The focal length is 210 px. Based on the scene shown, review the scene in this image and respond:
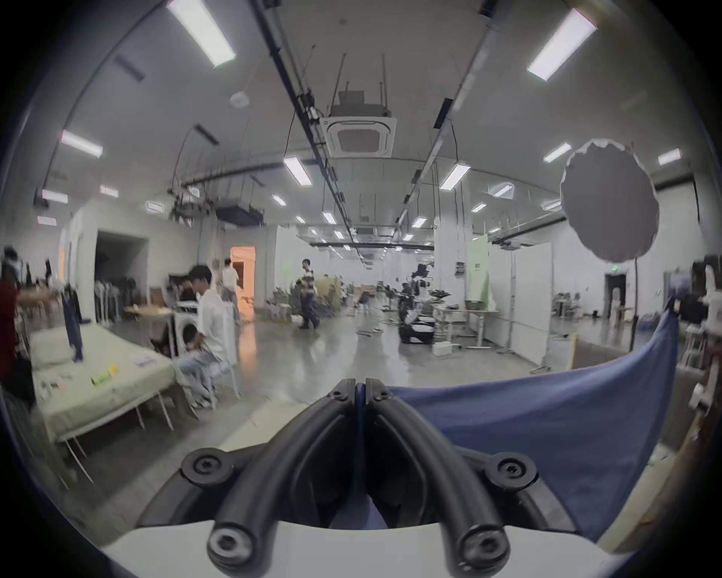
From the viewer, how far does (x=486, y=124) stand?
3697 mm

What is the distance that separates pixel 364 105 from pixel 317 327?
16.133ft

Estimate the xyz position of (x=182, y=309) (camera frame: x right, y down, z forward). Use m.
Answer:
(-2.148, 0.230, 1.981)

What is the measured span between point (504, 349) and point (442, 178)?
5428 mm

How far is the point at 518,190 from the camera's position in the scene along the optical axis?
21.326 ft

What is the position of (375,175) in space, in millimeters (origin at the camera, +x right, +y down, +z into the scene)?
(509, -4199, 7093)

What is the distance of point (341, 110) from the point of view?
2.265 meters

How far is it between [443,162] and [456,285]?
3989 millimetres

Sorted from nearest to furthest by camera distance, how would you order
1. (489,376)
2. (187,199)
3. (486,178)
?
(489,376) → (187,199) → (486,178)

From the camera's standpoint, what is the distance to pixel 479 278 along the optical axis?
3.857 metres

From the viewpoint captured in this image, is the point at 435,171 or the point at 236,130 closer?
the point at 236,130

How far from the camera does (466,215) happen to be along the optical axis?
232.57 inches

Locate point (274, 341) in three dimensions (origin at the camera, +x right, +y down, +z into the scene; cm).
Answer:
(-172.4, 102.8, 396.6)

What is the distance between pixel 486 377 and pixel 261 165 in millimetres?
5895

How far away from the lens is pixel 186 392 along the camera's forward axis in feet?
3.634

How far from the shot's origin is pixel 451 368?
2720 mm

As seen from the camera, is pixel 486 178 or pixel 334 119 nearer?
pixel 334 119

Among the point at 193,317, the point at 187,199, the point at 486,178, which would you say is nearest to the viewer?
the point at 193,317

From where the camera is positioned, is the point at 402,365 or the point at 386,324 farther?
the point at 386,324

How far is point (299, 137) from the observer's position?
15.589ft

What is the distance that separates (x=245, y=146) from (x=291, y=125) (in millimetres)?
1861

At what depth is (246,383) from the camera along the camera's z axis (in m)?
2.090

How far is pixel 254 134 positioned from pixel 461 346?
24.326ft
